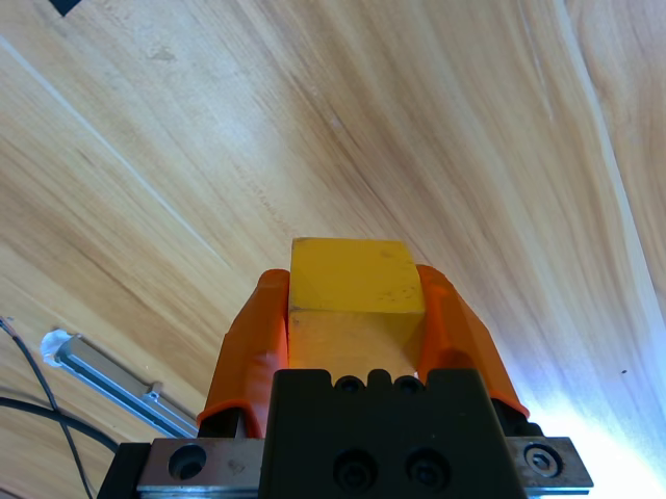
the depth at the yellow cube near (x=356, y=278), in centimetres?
Estimated at 13.5 centimetres.

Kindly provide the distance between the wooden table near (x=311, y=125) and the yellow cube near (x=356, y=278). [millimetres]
It's about 104 millimetres.

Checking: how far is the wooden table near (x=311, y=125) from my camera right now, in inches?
8.1 inches.

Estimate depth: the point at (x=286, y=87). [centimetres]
It's about 19.6 centimetres away.

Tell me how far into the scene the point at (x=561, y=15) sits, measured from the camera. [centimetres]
18.8 centimetres, roughly.

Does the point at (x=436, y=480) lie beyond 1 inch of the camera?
yes

